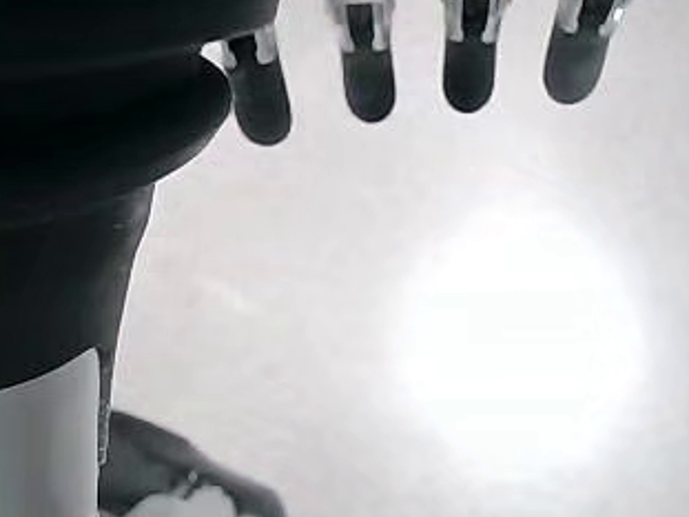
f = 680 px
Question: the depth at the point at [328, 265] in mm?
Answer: 587 millimeters.

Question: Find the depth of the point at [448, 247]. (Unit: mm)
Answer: 592 millimeters.

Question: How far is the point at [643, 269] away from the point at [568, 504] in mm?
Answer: 212 millimeters.

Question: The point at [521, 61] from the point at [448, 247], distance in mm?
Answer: 200 millimeters.

